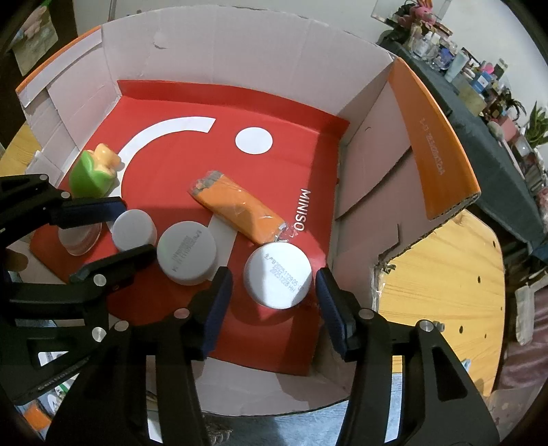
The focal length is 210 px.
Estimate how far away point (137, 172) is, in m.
0.14
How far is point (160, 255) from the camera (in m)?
0.11
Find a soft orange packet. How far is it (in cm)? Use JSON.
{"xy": [240, 209], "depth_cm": 13.5}
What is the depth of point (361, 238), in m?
0.12
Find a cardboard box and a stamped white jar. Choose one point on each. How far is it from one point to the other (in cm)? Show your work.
Cardboard box: at (240, 51), depth ~ 13.1 cm
Stamped white jar: at (277, 274), depth ~ 11.1 cm
Gap in the image plane ~ 16.8 cm
Depth gap = 13.1 - 11.1 = 2.0 cm
Total distance = sqrt(gap in the image plane**2 + depth gap**2) = sqrt(16.8**2 + 2.0**2) = 16.9 cm
